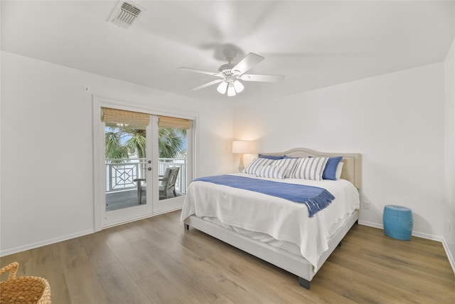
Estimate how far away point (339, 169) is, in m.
3.09
